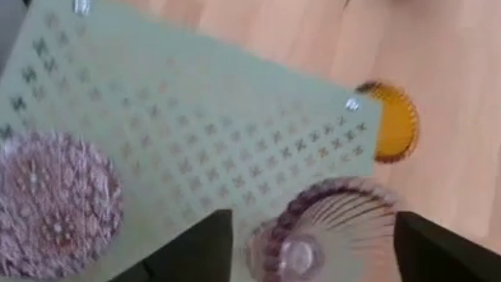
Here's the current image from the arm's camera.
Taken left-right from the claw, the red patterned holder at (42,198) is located 10.8 centimeters to the left.
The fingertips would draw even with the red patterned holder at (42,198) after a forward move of 5.7 centimeters.
